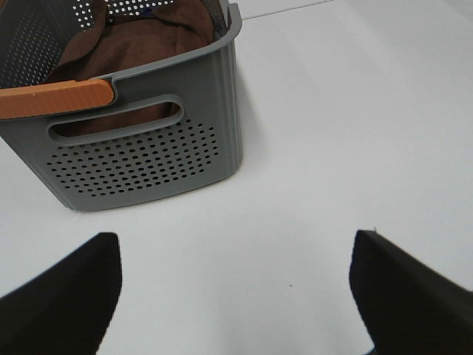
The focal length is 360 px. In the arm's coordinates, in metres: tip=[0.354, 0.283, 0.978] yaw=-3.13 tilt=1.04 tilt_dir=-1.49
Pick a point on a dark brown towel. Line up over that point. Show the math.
Dark brown towel: pixel (140, 44)
Going straight down, the gripper lands: below the image
Gap right in the image ≈ -0.126 m
Gap up in the image ≈ 0.339 m
Image right, in the arm's axes = (cos(yaw), sin(yaw)) = (cos(-3.13), sin(-3.13)) = (-1.000, -0.012)
Image up, in the arm's axes = (-sin(yaw), cos(yaw)) = (0.012, -1.000)
Move = gap right × image right + gap up × image up = -0.126 × (-1.000, -0.012) + 0.339 × (0.012, -1.000) = (0.130, -0.337) m
Goal = tip + move = (0.354, 0.283) + (0.130, -0.337) = (0.484, -0.054) m
Distance to move = √(0.130² + (-0.337)²) = 0.361 m
Already lined up (within 0.02 m)? 0.361 ≥ 0.02, so no
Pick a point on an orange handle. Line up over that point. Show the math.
Orange handle: pixel (55, 97)
Going straight down, the gripper lands: below the image
Gap right in the image ≈ -0.145 m
Gap up in the image ≈ 0.168 m
Image right, in the arm's axes = (cos(yaw), sin(yaw)) = (cos(-3.13), sin(-3.13)) = (-1.000, -0.012)
Image up, in the arm's axes = (-sin(yaw), cos(yaw)) = (0.012, -1.000)
Move = gap right × image right + gap up × image up = -0.145 × (-1.000, -0.012) + 0.168 × (0.012, -1.000) = (0.147, -0.166) m
Goal = tip + move = (0.354, 0.283) + (0.147, -0.166) = (0.501, 0.117) m
Distance to move = √(0.147² + (-0.166)²) = 0.222 m
Already lined up (within 0.02 m)? 0.222 ≥ 0.02, so no
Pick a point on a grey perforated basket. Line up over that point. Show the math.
Grey perforated basket: pixel (148, 159)
Going straight down, the gripper lands: below the image
Gap right in the image ≈ -0.104 m
Gap up in the image ≈ 0.186 m
Image right, in the arm's axes = (cos(yaw), sin(yaw)) = (cos(-3.13), sin(-3.13)) = (-1.000, -0.012)
Image up, in the arm's axes = (-sin(yaw), cos(yaw)) = (0.012, -1.000)
Move = gap right × image right + gap up × image up = -0.104 × (-1.000, -0.012) + 0.186 × (0.012, -1.000) = (0.106, -0.185) m
Goal = tip + move = (0.354, 0.283) + (0.106, -0.185) = (0.460, 0.098) m
Distance to move = √(0.106² + (-0.185)²) = 0.213 m
Already lined up (within 0.02 m)? 0.213 ≥ 0.02, so no
